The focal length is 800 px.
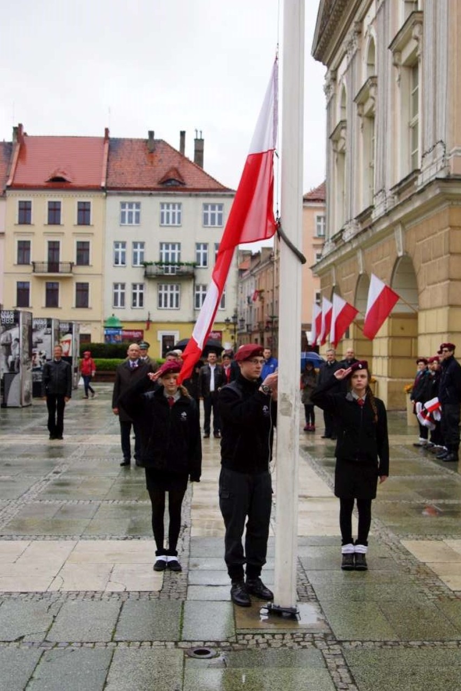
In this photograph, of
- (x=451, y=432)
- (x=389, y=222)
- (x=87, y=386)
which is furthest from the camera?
(x=87, y=386)

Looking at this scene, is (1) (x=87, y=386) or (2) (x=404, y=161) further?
(1) (x=87, y=386)

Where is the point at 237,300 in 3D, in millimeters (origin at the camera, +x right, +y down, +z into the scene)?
(500, -3477, 60940)

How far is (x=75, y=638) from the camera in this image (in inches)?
201

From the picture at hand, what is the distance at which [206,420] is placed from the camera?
55.5 feet

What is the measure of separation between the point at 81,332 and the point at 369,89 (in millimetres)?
37896

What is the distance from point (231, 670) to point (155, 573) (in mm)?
2103

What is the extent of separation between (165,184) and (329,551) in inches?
2177

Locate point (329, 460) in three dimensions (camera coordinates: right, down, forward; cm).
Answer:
(170, 197, 1366)

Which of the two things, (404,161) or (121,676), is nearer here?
(121,676)

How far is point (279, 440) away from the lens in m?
5.60

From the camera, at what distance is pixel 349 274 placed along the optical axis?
99.7 ft

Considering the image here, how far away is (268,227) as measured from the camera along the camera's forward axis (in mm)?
5727

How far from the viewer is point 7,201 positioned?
60326mm

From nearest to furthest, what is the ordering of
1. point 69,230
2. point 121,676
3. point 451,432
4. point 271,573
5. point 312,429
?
point 121,676 < point 271,573 < point 451,432 < point 312,429 < point 69,230

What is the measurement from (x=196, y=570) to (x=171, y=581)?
16.5 inches

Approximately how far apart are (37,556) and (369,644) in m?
3.30

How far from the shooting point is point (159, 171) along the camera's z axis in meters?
61.6

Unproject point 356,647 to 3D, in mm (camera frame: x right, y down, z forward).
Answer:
(797, 1905, 5026)

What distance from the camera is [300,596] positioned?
20.0 ft

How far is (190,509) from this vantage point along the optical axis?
30.8 feet

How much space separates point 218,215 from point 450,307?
4304 centimetres

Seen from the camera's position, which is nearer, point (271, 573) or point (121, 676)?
point (121, 676)
